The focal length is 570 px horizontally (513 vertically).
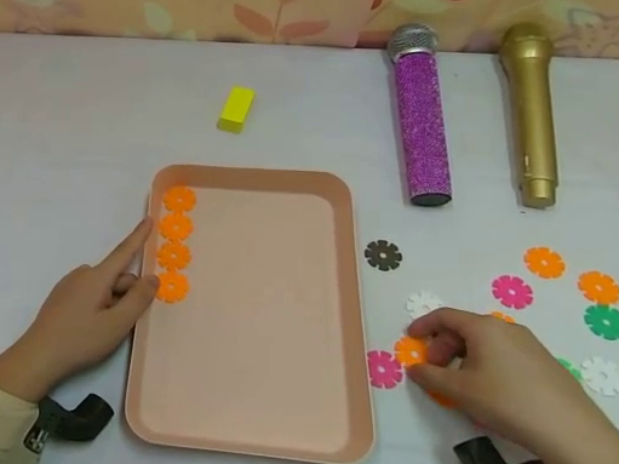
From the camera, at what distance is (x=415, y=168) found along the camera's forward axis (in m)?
0.598

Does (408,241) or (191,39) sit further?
(191,39)

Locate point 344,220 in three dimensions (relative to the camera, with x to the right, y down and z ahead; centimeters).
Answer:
(3.0, -1.2, 55.8)

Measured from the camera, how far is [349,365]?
52.8cm

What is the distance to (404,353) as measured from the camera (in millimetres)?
550

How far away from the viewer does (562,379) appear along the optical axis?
472mm

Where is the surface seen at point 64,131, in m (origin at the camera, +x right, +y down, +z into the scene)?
(-0.264, -0.120, 0.582)

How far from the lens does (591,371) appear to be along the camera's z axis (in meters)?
0.578

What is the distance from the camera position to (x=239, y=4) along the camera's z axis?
61.8 centimetres

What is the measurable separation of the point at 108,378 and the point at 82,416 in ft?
0.128

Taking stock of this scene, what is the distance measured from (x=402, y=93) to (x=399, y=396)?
32.5 centimetres

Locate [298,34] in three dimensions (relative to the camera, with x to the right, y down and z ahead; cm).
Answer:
(-0.8, -25.3, 66.1)

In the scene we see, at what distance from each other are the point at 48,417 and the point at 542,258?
464 millimetres

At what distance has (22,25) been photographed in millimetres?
609

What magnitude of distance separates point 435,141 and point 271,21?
23.0cm

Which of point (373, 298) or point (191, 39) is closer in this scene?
point (373, 298)

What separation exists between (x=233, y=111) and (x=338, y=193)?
147mm

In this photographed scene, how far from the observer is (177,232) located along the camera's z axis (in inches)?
21.56

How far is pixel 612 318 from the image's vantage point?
1.973 feet

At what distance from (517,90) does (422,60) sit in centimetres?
10.3
